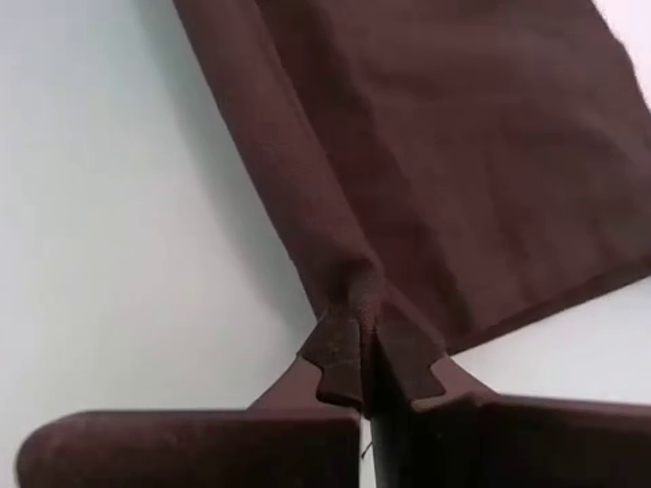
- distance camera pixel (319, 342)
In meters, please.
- 0.079 m
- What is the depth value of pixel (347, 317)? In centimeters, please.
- 9.2 cm
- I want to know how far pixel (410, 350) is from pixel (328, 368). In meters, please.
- 0.016 m
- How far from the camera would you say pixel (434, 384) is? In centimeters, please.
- 6.5 cm
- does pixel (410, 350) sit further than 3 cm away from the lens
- yes
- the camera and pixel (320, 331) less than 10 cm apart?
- yes
